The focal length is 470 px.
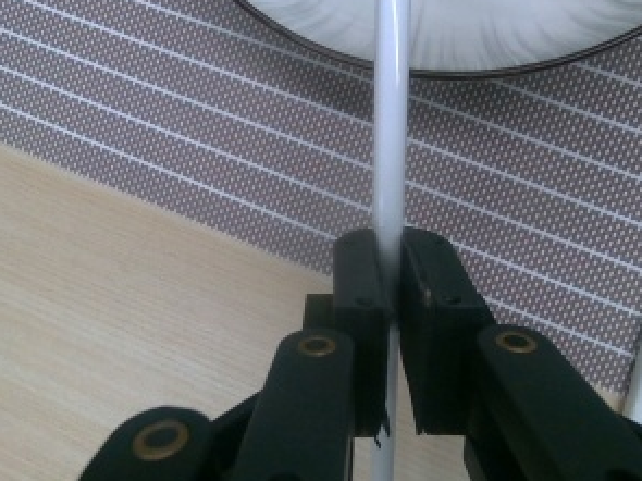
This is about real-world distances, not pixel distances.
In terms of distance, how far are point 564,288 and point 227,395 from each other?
0.388 feet

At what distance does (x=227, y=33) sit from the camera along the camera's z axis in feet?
0.519

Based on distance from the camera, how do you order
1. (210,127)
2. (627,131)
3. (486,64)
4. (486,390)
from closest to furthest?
1. (486,390)
2. (486,64)
3. (627,131)
4. (210,127)

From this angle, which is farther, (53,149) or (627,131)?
(53,149)

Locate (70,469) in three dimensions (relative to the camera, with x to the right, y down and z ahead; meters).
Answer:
(-0.094, 0.086, 0.183)

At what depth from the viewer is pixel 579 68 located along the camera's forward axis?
13.8 centimetres

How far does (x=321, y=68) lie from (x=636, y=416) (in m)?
0.145

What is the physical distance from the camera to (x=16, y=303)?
181 mm

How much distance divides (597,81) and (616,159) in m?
0.024

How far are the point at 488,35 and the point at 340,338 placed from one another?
101 mm

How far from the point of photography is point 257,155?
0.160m

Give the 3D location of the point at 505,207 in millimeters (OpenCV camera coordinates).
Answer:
(58, -10, 146)

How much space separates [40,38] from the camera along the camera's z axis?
171 mm

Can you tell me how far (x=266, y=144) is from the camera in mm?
159

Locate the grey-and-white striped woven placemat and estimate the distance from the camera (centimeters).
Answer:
(155,112), 16.5 centimeters

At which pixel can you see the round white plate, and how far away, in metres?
(471, 38), 0.128 metres

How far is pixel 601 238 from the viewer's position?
0.141m

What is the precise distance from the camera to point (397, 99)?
3.45 inches

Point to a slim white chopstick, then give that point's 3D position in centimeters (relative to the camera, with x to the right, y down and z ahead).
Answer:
(388, 136), at (1.3, -2.0, 9.0)

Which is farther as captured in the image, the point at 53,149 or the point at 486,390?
the point at 53,149
